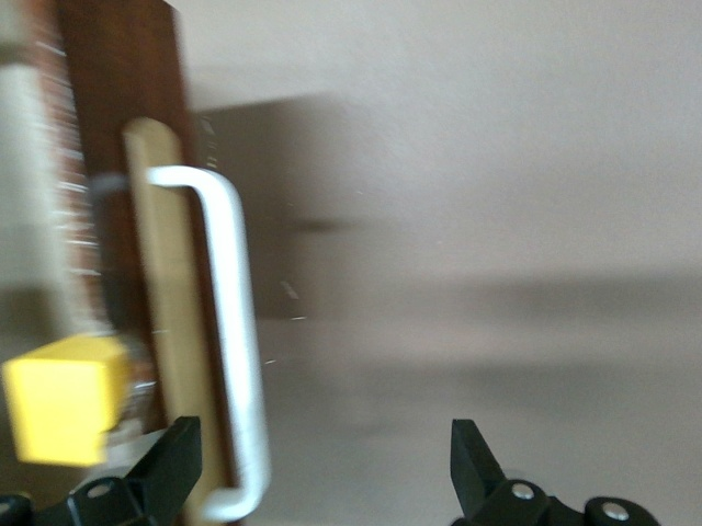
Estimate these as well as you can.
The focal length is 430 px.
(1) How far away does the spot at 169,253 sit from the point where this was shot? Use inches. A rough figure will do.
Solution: 7 inches
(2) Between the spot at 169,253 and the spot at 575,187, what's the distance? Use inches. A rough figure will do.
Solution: 10 inches
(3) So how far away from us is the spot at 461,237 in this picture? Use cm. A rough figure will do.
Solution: 31 centimetres
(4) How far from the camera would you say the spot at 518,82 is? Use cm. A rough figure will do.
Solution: 28 centimetres
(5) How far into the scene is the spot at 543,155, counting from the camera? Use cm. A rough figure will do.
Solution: 28 centimetres
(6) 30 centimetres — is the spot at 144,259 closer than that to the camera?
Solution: yes
